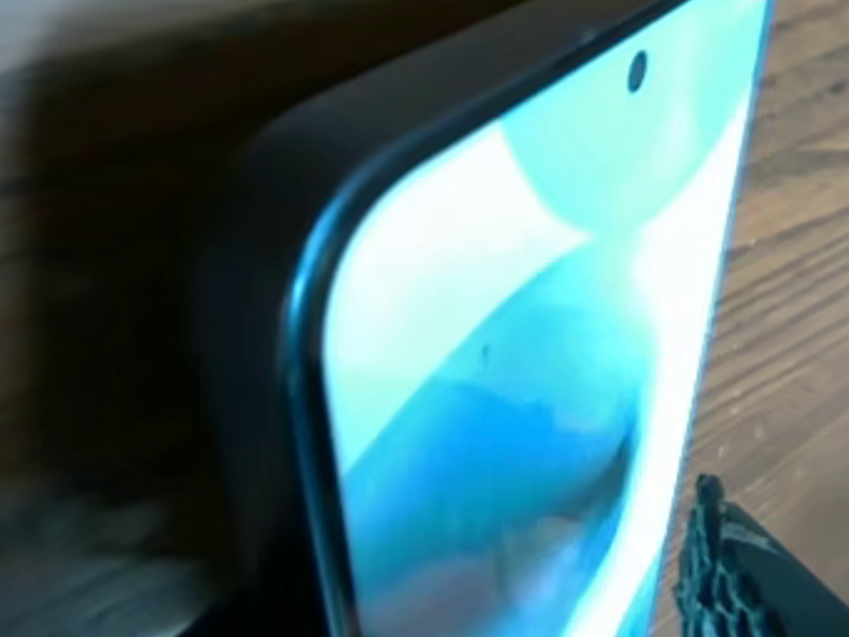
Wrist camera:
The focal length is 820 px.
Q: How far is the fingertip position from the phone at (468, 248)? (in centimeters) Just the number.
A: 4.9
